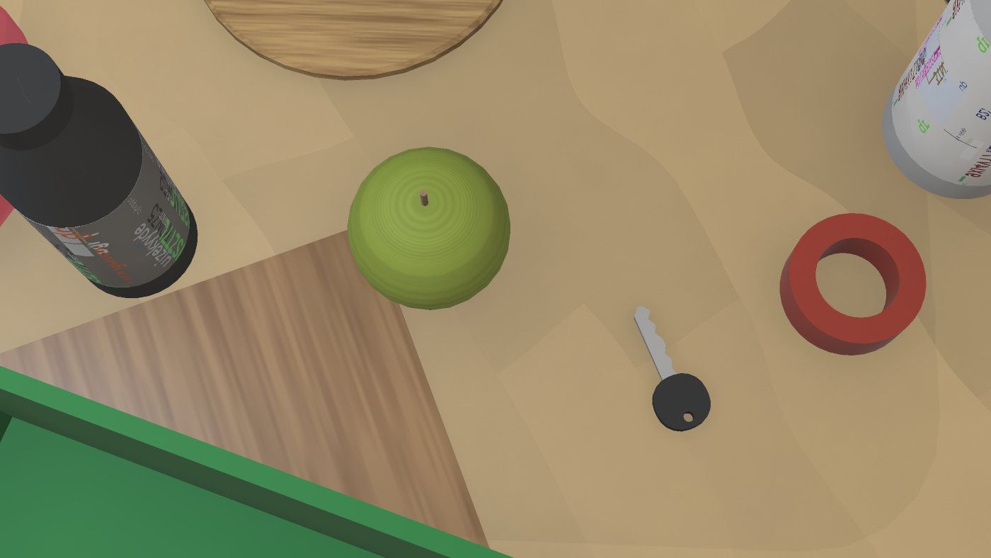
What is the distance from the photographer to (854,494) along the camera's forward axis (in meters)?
0.51

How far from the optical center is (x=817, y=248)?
1.696 ft

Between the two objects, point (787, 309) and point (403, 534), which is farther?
point (787, 309)

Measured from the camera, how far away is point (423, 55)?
555 mm

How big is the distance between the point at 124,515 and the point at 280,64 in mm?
193

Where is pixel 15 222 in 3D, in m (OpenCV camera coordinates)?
(-0.195, -0.023, 0.544)

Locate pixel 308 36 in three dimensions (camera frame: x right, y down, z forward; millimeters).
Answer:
(-78, -101, 558)

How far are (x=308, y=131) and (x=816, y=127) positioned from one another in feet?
0.69

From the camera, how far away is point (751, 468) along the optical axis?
51.2 cm

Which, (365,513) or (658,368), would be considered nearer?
(365,513)

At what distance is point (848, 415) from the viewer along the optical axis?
0.52 meters

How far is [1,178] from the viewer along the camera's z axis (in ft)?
1.42

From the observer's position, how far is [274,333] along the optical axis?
20.79 inches

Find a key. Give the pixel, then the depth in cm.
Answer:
[672, 384], 51.7 cm

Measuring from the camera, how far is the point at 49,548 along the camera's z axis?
501 millimetres

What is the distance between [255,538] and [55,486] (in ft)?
0.26

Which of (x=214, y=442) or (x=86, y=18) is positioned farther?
(x=86, y=18)

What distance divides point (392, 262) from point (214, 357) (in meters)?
0.09
